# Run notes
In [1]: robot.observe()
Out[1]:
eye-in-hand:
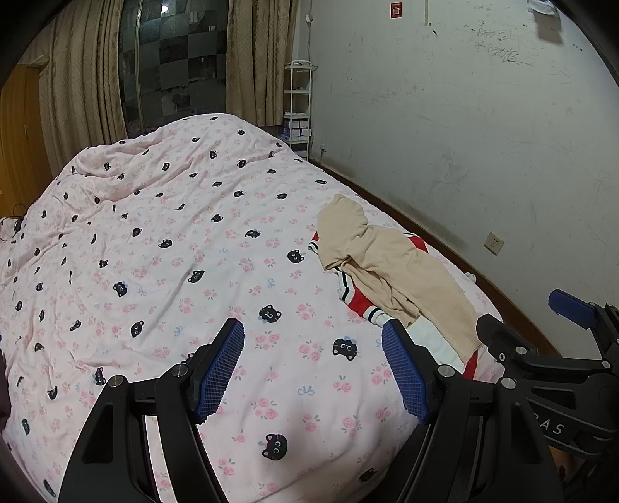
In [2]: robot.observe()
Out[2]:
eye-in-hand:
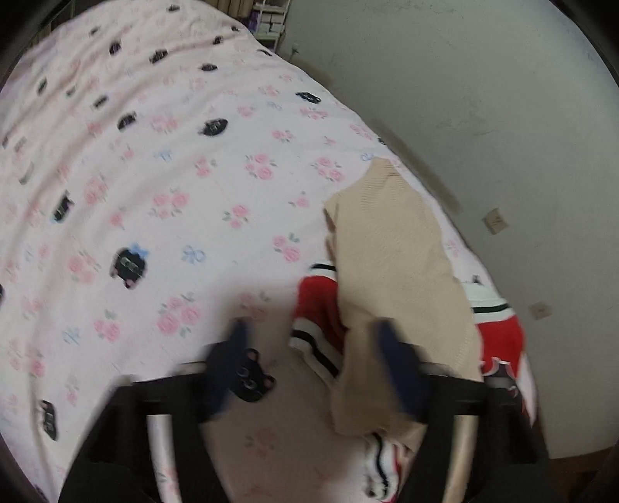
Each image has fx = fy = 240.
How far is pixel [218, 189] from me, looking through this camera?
Roughly 6.8 inches
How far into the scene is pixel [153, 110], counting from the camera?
Roughly 7.2 inches
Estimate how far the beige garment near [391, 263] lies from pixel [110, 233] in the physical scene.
Roughly 8.0 inches
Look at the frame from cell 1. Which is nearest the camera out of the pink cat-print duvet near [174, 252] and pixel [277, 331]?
Pixel [277, 331]
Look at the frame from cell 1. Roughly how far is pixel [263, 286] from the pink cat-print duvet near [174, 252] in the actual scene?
Roughly 8.4 inches
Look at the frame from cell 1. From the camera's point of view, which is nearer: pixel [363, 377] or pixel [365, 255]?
Pixel [363, 377]
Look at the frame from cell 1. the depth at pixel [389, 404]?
Roughly 9.4 inches
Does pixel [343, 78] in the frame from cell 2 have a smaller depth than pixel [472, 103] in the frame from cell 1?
Nope
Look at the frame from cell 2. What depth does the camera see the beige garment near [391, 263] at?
Roughly 5.6 inches
